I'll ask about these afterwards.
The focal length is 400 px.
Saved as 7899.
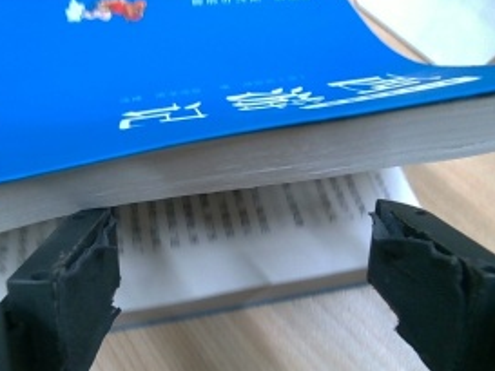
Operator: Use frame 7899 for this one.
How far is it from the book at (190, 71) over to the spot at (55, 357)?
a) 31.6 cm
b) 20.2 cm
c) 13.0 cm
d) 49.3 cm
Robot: c) 13.0 cm
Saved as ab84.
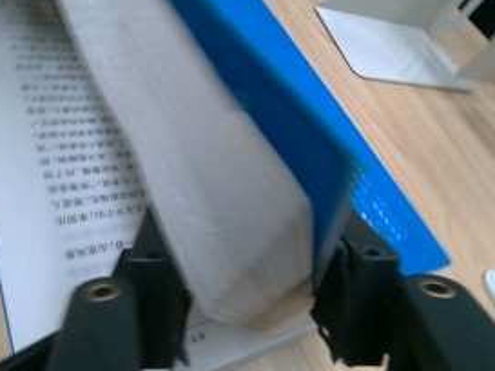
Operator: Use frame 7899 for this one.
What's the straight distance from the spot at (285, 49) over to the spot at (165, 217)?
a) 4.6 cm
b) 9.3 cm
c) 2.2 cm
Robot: b) 9.3 cm
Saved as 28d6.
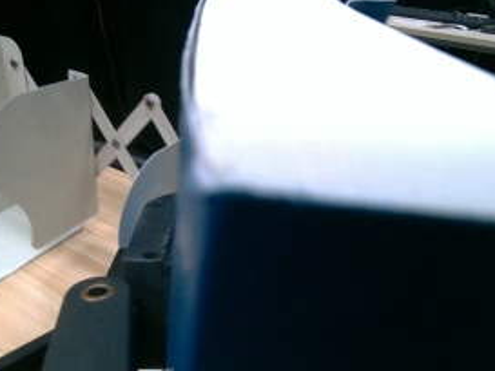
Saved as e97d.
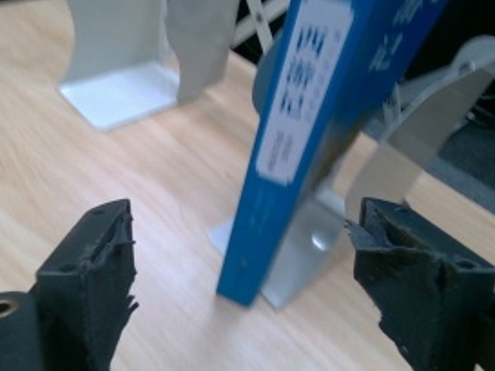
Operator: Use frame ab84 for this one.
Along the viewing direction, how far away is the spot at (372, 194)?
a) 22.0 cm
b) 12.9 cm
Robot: a) 22.0 cm
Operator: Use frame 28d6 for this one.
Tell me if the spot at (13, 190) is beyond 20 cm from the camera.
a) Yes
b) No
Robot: a) Yes
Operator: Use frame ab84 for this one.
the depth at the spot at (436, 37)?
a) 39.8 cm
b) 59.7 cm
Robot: a) 39.8 cm
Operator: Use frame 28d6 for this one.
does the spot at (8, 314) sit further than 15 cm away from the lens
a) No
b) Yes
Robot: b) Yes
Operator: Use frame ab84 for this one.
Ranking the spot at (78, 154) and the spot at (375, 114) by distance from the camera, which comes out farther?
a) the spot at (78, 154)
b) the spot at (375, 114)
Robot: b) the spot at (375, 114)
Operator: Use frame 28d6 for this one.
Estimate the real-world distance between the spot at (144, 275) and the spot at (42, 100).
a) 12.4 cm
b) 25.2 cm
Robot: b) 25.2 cm
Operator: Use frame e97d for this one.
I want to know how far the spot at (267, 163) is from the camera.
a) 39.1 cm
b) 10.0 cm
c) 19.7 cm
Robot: c) 19.7 cm
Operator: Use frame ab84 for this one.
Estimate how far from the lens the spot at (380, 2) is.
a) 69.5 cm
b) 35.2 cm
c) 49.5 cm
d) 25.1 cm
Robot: b) 35.2 cm
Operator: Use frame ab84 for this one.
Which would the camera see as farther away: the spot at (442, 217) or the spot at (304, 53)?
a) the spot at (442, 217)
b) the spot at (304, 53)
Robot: b) the spot at (304, 53)
